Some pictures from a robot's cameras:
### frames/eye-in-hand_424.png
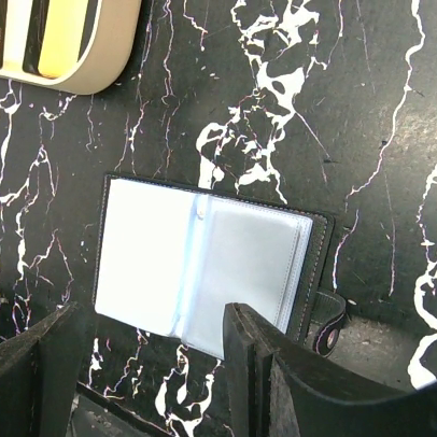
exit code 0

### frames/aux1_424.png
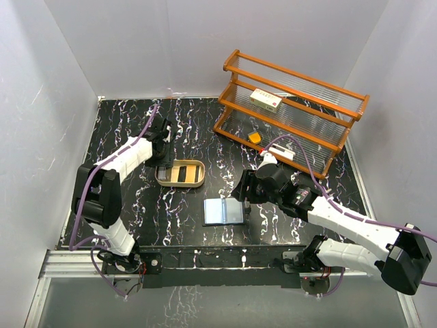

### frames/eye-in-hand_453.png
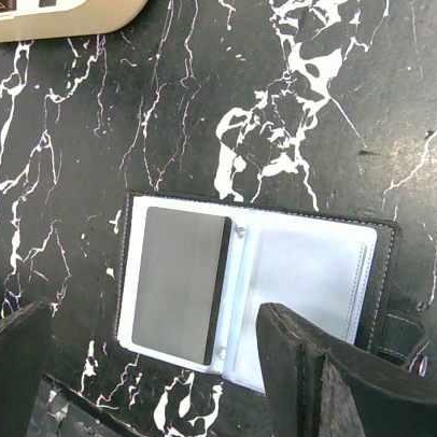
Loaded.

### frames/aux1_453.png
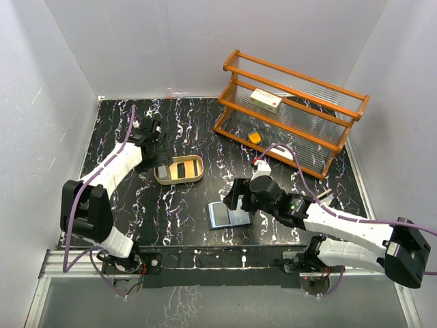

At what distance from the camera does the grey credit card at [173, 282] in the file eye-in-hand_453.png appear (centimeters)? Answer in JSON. {"estimate_cm": 24.9}
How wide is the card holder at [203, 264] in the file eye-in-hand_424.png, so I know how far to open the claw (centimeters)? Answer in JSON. {"estimate_cm": 9.6}
